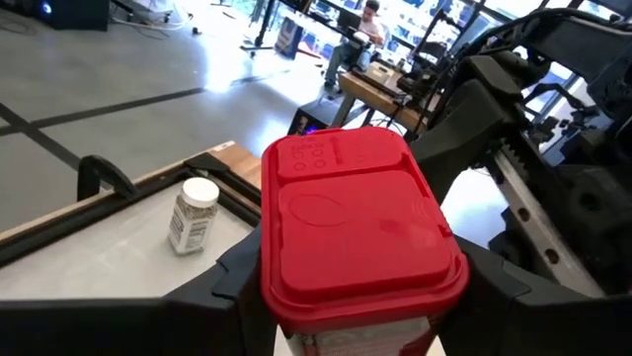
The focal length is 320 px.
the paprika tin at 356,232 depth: 3.0 in
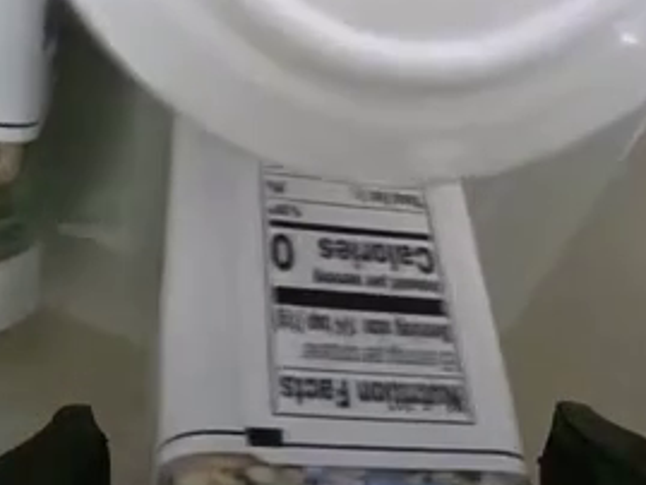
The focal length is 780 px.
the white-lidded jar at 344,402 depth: 3.3 in
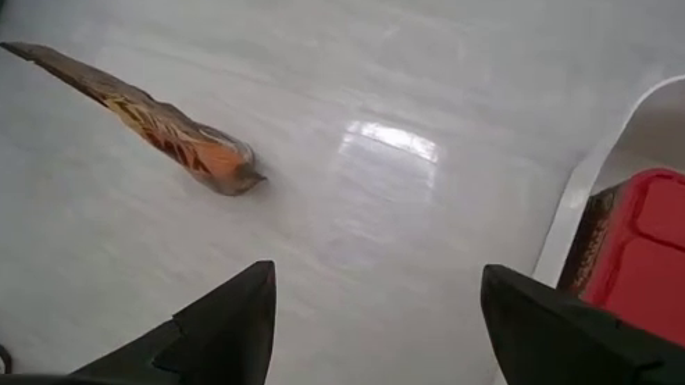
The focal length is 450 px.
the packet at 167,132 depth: 8.1 in
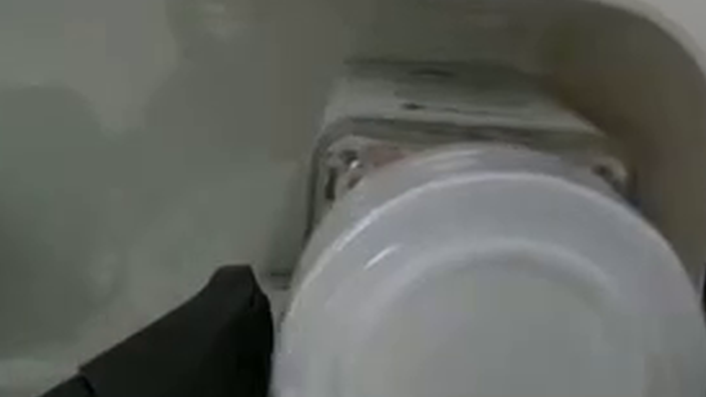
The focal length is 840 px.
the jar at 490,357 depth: 3.4 in
